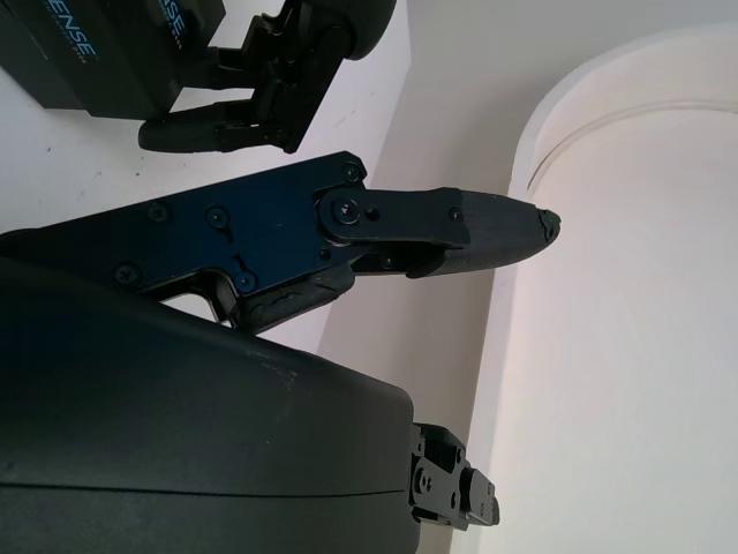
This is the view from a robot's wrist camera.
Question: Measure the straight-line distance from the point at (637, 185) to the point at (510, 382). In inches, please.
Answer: 21.0in

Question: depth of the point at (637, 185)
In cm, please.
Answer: 101.1cm

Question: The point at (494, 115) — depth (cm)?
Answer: 119.7cm

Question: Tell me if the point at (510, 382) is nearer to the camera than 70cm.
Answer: nope

